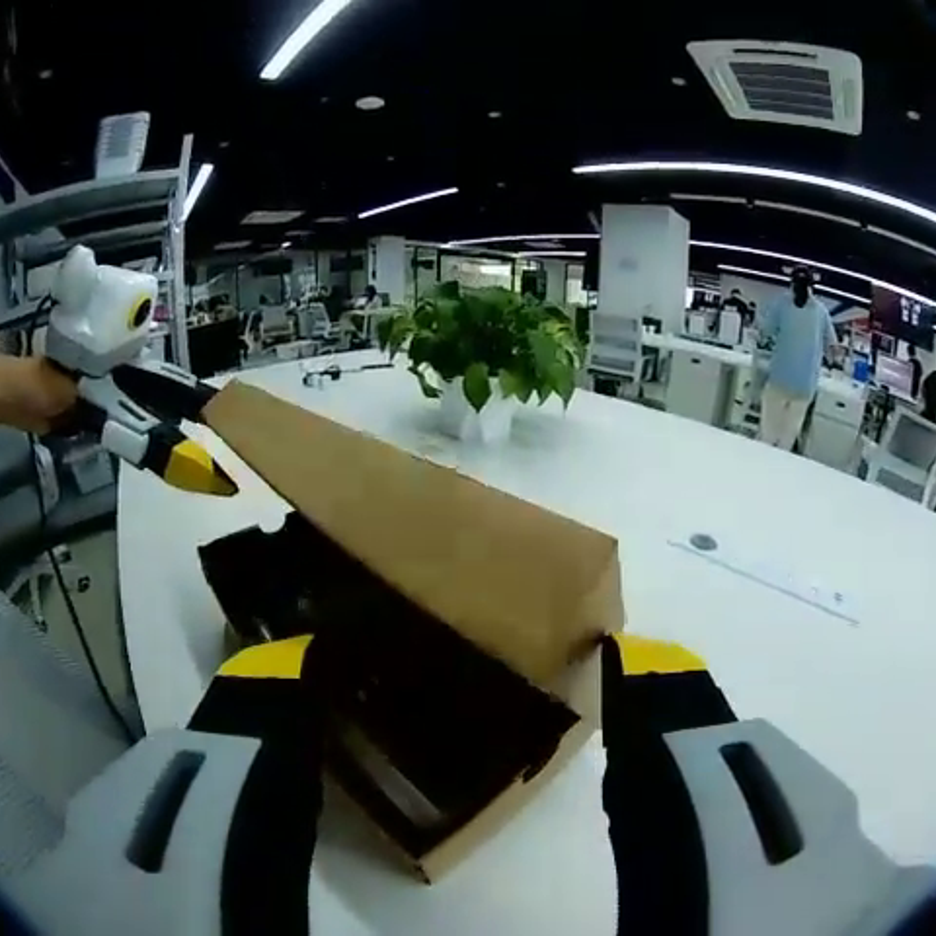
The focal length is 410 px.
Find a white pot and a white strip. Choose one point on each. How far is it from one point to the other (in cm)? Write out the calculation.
White pot: pixel (488, 428), depth ≈ 76.0 cm
White strip: pixel (671, 166), depth ≈ 280.0 cm
Offset across the image ≈ 342.6 cm
Depth offset = 280.0 - 76.0 = 204.0 cm
Total distance = √(offset across the image² + depth offset²) = √(342.6² + 204.0²) = 398.7 cm
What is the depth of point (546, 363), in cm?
64.8
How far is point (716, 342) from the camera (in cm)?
418.9
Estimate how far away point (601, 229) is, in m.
4.97
